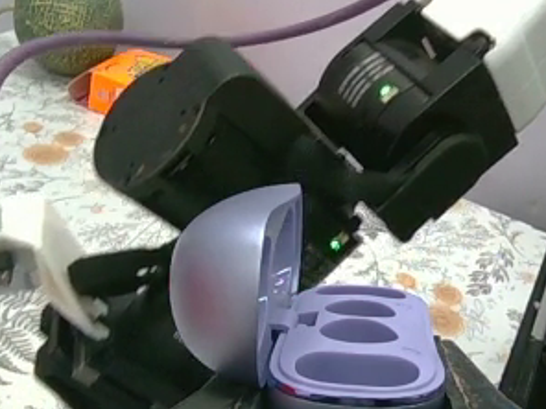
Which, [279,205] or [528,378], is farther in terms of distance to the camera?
[528,378]

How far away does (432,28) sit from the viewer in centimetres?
31.3

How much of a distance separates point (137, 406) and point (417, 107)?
177 millimetres

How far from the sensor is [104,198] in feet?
2.222

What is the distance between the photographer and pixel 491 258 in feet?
2.312

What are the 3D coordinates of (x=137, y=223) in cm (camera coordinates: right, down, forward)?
(-11.6, 1.8, 65.1)

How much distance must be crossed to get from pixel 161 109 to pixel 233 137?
28 millimetres

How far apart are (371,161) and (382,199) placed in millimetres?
19

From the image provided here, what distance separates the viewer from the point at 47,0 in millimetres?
810

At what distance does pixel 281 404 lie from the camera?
0.335 feet

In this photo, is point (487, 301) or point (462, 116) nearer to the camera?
point (462, 116)

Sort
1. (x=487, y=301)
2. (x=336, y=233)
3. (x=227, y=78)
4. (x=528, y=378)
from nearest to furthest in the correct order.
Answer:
1. (x=227, y=78)
2. (x=336, y=233)
3. (x=528, y=378)
4. (x=487, y=301)

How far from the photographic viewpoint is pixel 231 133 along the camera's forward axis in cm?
26.8

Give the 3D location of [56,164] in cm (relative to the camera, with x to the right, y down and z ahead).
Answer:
(-20.0, -3.5, 71.0)

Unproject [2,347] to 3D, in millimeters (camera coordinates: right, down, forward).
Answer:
(-179, 96, 501)

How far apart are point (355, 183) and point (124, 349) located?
4.68 inches

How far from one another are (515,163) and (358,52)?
0.542m

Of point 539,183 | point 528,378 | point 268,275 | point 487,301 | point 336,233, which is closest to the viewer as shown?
point 268,275

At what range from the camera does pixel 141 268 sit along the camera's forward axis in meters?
0.319

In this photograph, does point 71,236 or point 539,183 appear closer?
point 71,236

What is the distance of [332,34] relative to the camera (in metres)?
0.850

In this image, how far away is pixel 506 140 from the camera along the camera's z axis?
0.315 meters

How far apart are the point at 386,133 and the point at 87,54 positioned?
0.621 meters
